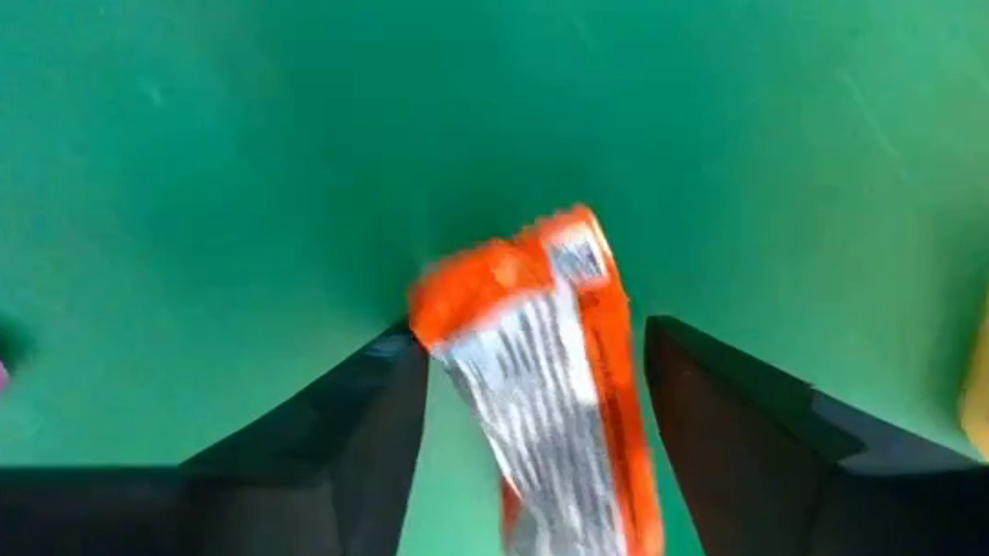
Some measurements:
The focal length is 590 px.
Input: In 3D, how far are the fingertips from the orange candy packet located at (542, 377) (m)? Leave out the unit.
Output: 0.017
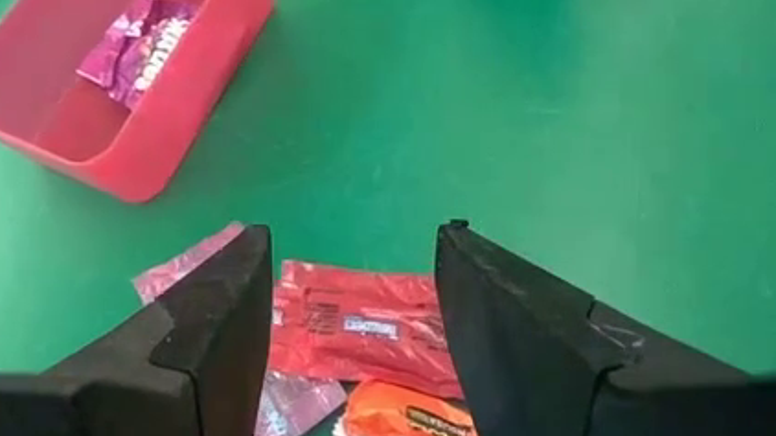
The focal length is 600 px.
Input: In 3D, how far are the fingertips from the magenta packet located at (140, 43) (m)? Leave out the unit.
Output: 0.314
